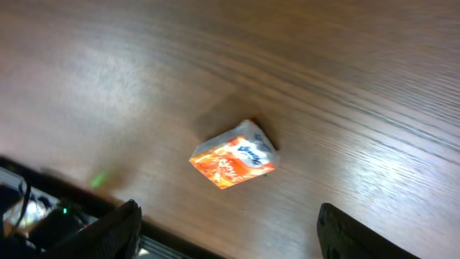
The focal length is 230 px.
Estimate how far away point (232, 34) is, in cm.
18.4
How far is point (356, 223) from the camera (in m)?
0.073
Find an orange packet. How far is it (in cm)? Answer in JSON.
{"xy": [237, 157], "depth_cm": 21.4}
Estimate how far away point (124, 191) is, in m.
0.380
